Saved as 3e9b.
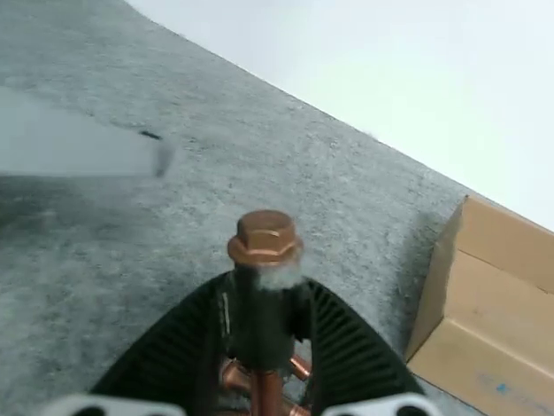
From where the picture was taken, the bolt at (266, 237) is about 10.5cm away.
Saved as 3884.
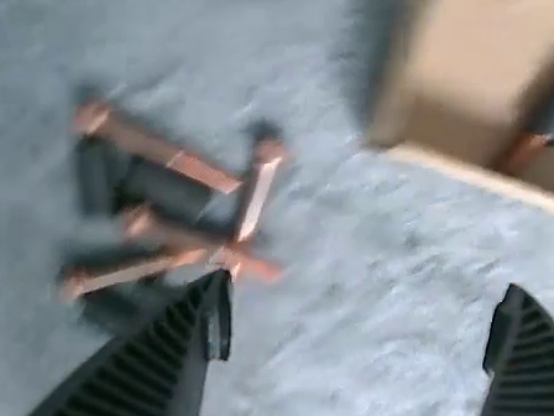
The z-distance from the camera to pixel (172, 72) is 24.1cm.
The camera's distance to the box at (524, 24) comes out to 24.2cm.
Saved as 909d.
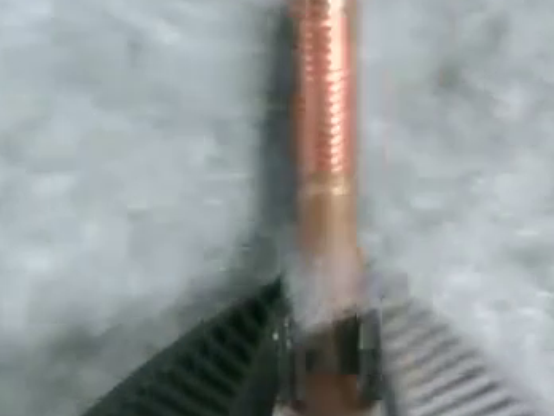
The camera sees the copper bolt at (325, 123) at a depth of 10.4cm.
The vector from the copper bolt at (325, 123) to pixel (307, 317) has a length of 3.3cm.
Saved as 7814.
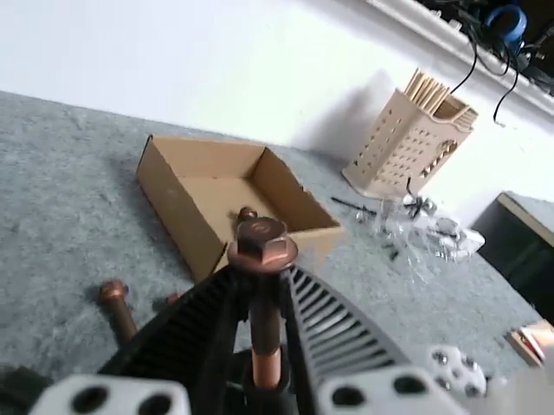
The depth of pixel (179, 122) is 51.7cm.
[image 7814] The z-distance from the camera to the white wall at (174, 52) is 45.3cm.
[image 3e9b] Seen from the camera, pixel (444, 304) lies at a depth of 22.0cm.
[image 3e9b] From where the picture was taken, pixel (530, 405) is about 20.8cm away.
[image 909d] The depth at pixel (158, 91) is 10.7cm.
